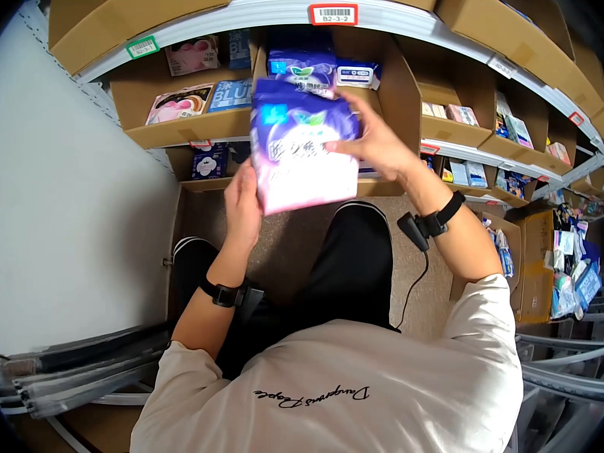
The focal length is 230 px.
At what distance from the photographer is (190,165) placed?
86.6 centimetres

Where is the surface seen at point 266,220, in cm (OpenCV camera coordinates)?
(-15.4, -2.8, 101.9)

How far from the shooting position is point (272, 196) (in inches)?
13.31

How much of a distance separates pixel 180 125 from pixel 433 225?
58.9cm

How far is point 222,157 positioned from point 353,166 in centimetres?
67.5

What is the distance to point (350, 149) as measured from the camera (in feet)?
1.027

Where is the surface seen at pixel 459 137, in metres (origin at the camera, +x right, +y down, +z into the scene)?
(0.437, -0.246, 0.501)

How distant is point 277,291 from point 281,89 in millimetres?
760

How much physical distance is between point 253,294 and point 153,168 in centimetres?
67.0

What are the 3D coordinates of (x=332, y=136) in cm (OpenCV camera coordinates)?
(4.4, -13.1, 32.0)

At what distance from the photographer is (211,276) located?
1.154 ft

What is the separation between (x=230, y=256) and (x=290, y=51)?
17.90 inches

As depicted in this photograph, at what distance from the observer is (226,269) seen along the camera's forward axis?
1.156 feet

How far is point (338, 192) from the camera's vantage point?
0.362 m

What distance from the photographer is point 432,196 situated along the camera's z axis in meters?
0.298

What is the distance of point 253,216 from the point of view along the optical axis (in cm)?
33.1

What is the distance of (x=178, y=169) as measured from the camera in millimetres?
785

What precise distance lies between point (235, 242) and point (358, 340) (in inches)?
9.67
